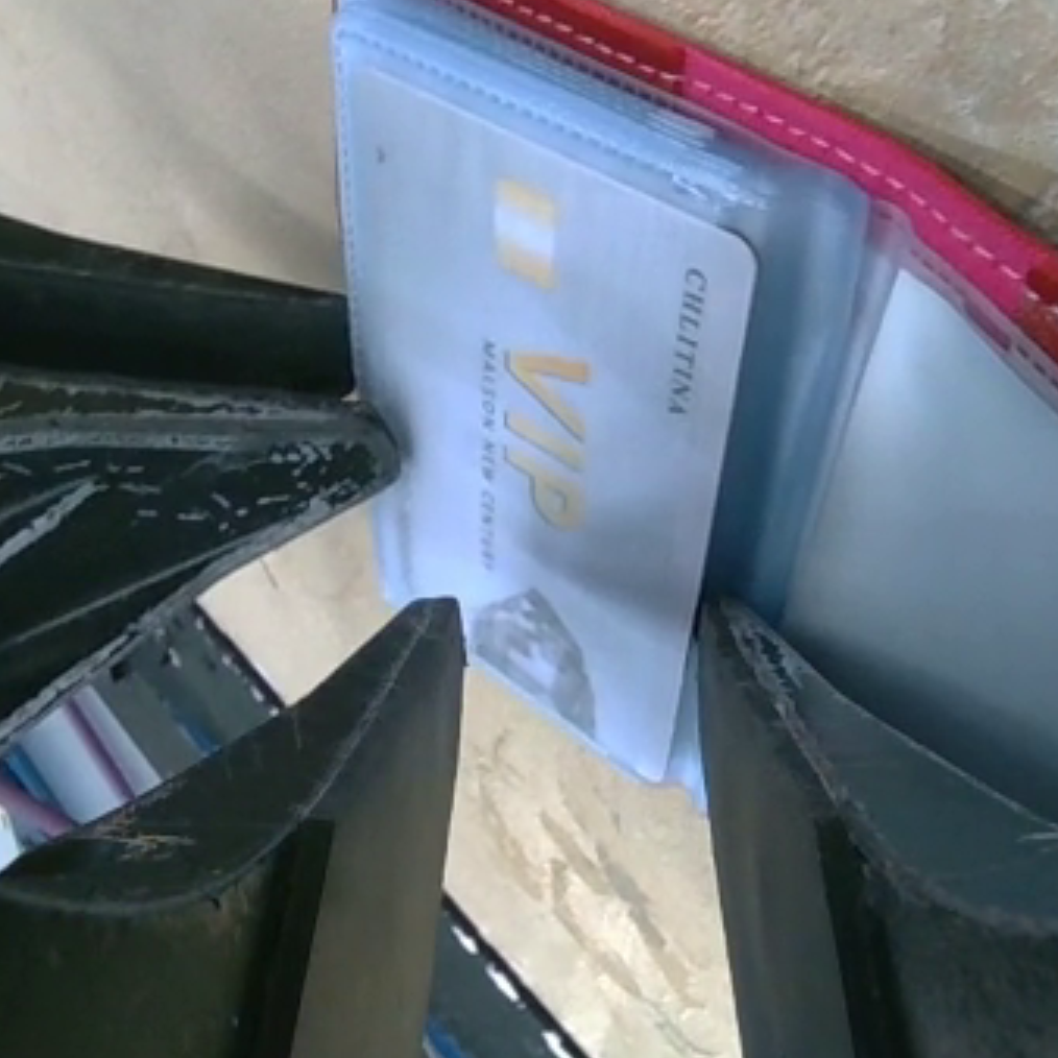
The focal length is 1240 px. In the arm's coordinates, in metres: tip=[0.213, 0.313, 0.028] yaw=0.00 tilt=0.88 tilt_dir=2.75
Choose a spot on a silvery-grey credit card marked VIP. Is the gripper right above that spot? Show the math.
Silvery-grey credit card marked VIP: at (561, 411)
Where the gripper would land: (605, 606)
Offset right in the picture: about -0.005 m
Offset up in the picture: about 0.026 m
Picture right, in the arm's axes = (cos(yaw), sin(yaw)) = (cos(0.00), sin(0.00)) = (1.000, 0.000)
Picture up, in the arm's axes = (-sin(yaw), cos(yaw)) = (0.000, 1.000)
Move = offset right * picture right + offset up * picture up = -0.005 * (1.000, 0.000) + 0.026 * (0.000, 1.000) = (-0.005, 0.026) m
New position = tip + move = (0.213, 0.313) + (-0.005, 0.026) = (0.208, 0.339) m
Distance to move = sqrt((-0.005)^2 + 0.026^2) = 0.026 m
Lined up (within 0.02 m)? 0.026 >= 0.02, so no
